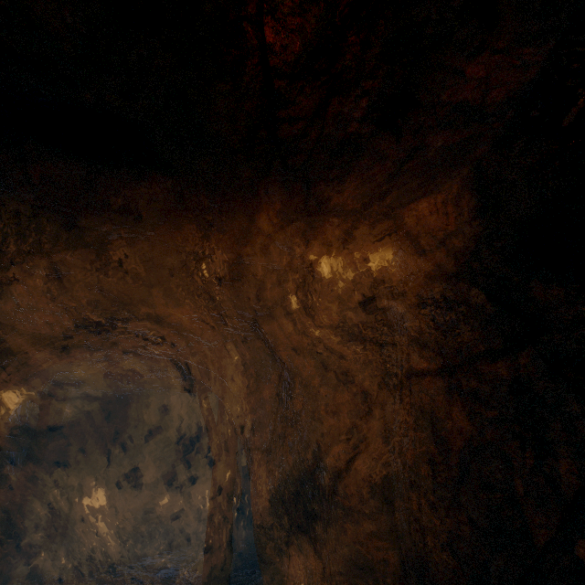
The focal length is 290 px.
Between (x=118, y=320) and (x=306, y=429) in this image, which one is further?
(x=118, y=320)

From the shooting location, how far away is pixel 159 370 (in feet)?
24.4

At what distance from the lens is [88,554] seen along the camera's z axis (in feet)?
26.5

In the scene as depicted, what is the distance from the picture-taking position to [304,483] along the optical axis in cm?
404

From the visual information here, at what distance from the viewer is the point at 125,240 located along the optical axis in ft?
9.82

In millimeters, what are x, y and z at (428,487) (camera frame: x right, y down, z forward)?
(1079, 1551, 2324)

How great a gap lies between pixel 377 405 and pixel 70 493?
417 inches

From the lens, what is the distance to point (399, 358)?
3119 millimetres

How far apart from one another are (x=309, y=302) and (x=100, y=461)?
967 centimetres

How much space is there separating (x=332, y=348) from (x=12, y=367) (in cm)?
570

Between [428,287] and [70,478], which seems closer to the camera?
[428,287]

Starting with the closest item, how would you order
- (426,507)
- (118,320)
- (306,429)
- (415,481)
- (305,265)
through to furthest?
(426,507) < (415,481) < (305,265) < (306,429) < (118,320)

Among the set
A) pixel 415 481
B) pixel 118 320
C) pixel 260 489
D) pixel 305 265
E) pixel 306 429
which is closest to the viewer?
pixel 415 481

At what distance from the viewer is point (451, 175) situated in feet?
7.63

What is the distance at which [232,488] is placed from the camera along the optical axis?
20.3 ft

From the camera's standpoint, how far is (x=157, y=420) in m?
10.1

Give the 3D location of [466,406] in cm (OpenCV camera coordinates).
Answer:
(130, 85, 219)

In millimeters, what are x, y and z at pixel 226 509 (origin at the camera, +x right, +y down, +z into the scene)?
(-1338, 4384, 5906)

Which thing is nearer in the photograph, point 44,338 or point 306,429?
point 306,429

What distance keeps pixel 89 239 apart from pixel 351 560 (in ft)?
13.4

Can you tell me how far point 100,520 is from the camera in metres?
8.55

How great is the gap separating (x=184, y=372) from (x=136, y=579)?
4.69 metres

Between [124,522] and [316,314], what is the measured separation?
31.5 ft
